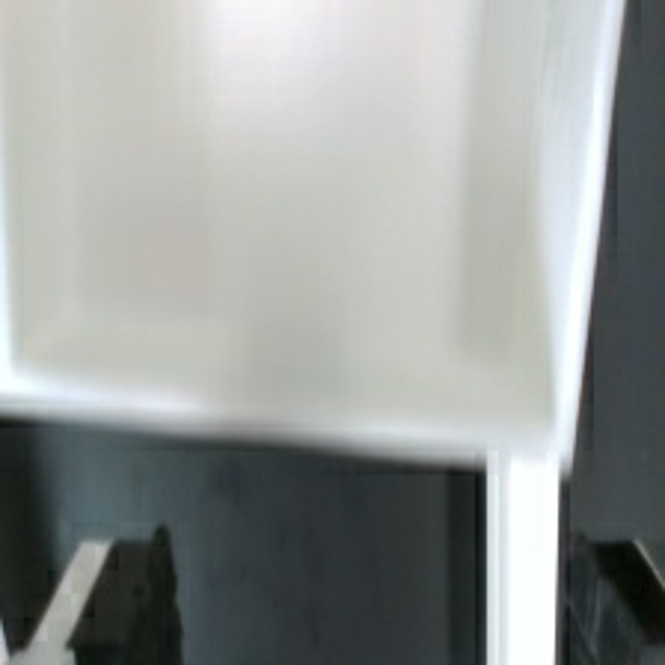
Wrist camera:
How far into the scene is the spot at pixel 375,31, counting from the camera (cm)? 19.9 cm
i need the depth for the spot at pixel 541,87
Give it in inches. 8.0 in
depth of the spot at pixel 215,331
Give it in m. 0.215 m
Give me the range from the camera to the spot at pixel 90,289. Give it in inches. 8.3 in
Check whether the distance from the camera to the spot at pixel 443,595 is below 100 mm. no
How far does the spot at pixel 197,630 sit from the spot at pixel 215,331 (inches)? 3.5 in
